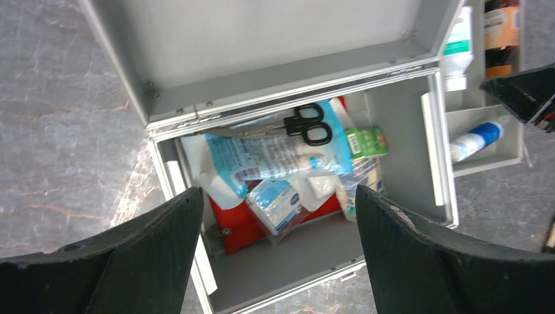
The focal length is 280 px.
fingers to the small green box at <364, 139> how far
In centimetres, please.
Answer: 20.1 cm in a straight line.
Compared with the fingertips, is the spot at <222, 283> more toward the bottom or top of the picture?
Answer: The spot at <222, 283> is nearer the bottom of the picture than the fingertips.
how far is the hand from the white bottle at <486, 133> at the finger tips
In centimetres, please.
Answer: I'd put it at 37.9 cm.
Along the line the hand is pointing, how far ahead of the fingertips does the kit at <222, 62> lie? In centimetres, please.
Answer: Looks like 11.9 cm.
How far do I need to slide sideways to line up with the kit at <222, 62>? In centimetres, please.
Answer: From here, 4.4 cm to the left.
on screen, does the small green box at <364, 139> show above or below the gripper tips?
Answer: In the photo, the small green box at <364, 139> is above the gripper tips.
